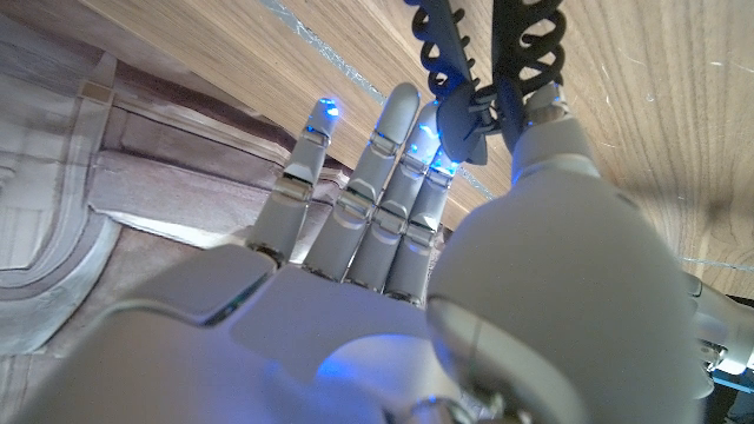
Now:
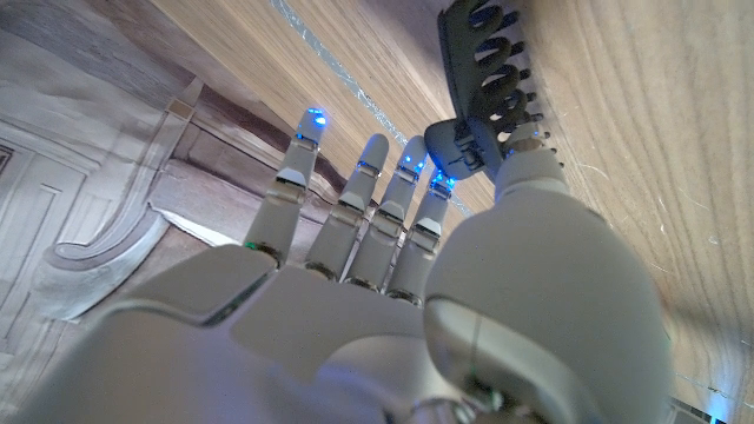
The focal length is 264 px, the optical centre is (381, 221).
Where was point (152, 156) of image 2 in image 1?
[77, 150]
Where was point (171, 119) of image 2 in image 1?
[88, 105]
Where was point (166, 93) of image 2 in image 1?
[72, 75]
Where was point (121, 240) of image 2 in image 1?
[69, 254]
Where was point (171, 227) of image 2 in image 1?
[125, 229]
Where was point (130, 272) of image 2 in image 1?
[90, 287]
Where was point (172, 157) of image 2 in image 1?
[102, 148]
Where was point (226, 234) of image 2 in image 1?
[189, 225]
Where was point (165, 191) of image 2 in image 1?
[105, 189]
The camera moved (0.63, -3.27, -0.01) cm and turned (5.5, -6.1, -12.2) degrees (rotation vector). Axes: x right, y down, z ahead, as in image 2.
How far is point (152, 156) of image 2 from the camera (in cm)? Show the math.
Match in image 1: (77, 150)
Lens distortion: small
Without the rotation = (77, 150) rotated by (-5.5, 6.1, 12.2) degrees = (158, 131)
Parallax in y = 131 - 156 = -25 px
Pixels from centre = 131 - 221 = -90 px
Depth = (focal length × move down - pixels from centre × move ahead) / parallax = (264 × (-3.27) - (-90) × (-0.01)) / (-25) = (-863.28 - 0.9) / (-25) = -864.18 / (-25) = 34.6 cm
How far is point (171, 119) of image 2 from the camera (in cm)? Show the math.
Match in image 1: (88, 105)
Lens distortion: small, but non-square pixels can throw off triangulation
Estimated depth ≈ 35.6 cm
